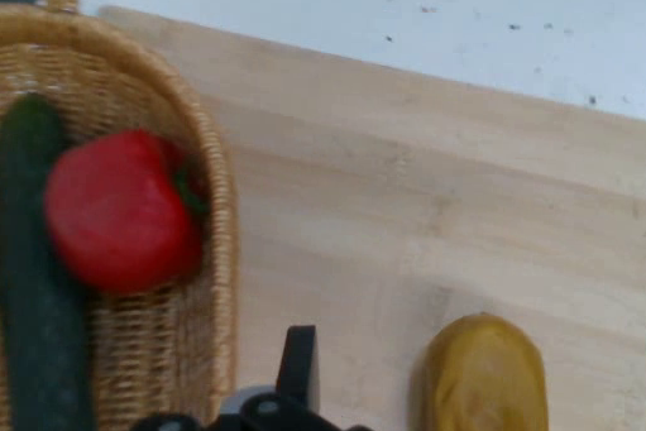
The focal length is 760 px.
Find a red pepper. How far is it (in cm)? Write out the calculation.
Position in the image: (120, 199)
Edge pixels: (97, 140), (151, 287)
Apparent size = sqrt((151 - 97)^2 + (287 - 140)^2) = 157 px
Actual size ≈ 7.1 cm
Depth = focal length * actual size / apparent size = 760 * 7.1 / 157 = 34.4 cm
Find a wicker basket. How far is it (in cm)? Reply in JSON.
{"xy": [162, 344], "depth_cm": 37.9}
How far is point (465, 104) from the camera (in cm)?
42.0
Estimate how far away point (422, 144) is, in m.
0.413
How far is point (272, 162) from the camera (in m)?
0.419
